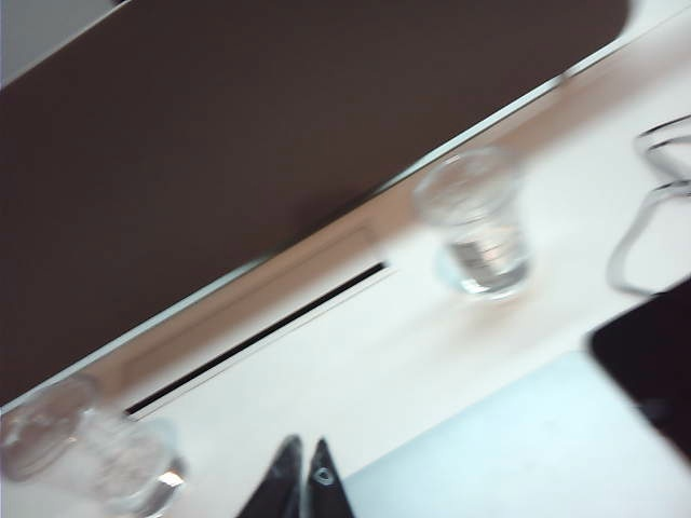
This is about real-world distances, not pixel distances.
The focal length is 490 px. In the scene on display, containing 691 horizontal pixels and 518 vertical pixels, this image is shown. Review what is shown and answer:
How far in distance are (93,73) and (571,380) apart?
20.67 inches

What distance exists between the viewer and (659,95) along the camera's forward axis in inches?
22.39

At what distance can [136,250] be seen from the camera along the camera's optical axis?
62.6 cm

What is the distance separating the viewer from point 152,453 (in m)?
0.48

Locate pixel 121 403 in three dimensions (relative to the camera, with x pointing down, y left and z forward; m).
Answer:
(0.182, 0.298, 0.629)

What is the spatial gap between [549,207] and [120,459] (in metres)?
0.49

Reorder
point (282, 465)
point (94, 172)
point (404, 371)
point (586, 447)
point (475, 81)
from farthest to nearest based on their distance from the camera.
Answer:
point (475, 81), point (94, 172), point (404, 371), point (586, 447), point (282, 465)

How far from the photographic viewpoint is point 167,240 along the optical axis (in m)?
0.63

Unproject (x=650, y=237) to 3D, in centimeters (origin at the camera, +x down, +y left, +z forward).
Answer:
(-2.1, -27.2, 45.3)

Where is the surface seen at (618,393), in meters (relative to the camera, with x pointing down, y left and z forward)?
(0.098, -0.193, 0.362)

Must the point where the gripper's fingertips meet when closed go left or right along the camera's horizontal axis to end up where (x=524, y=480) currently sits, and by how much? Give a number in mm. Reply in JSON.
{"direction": "right", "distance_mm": 129}

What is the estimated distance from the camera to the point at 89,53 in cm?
48.3

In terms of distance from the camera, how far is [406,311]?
1.718 feet

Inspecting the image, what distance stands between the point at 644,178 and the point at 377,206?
313 millimetres

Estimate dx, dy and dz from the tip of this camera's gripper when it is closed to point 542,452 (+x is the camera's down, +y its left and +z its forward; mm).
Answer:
(101, -144, 259)

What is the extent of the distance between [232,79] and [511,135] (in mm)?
356

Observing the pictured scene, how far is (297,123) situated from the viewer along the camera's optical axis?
58.4 cm

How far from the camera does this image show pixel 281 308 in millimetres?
619

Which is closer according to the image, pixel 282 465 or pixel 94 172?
pixel 282 465

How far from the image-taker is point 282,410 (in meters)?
0.51

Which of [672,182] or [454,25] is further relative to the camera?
[454,25]

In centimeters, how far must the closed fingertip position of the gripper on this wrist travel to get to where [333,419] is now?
39.6

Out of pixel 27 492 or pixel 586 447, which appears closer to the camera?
pixel 586 447

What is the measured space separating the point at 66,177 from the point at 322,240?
12.23 inches

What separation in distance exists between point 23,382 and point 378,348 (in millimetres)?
542

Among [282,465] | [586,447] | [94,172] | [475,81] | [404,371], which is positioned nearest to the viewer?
[282,465]

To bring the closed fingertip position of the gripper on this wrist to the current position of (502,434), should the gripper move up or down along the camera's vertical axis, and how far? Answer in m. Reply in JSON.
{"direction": "down", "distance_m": 0.095}
